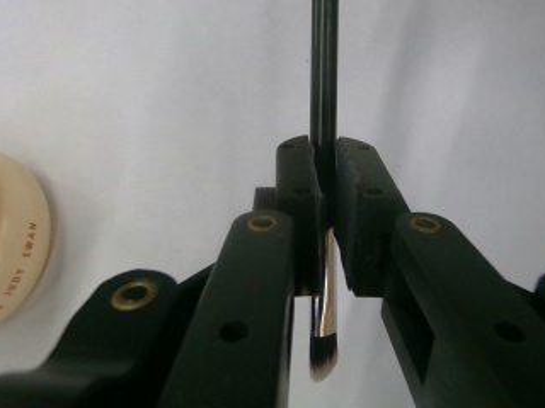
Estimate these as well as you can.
Range to the makeup brush at (324, 77)? About 96mm
Range to the spot at pixel (307, 221)? About 84mm
Range to the spot at pixel (435, 356)? About 60mm
Range to the spot at pixel (60, 267)? About 212mm
